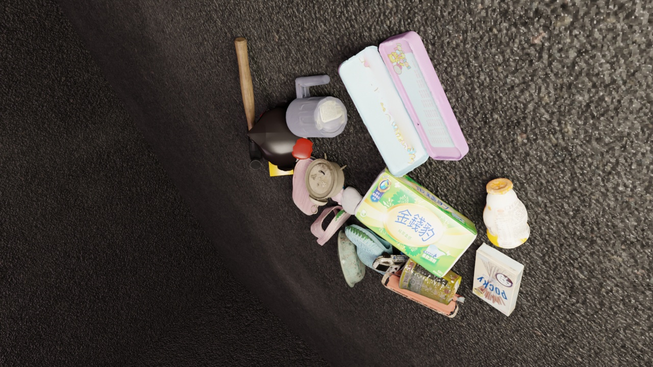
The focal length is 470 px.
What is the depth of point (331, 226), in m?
1.224
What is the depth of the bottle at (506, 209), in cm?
70.7
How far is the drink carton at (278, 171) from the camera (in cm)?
123.6
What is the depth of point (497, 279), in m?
0.860
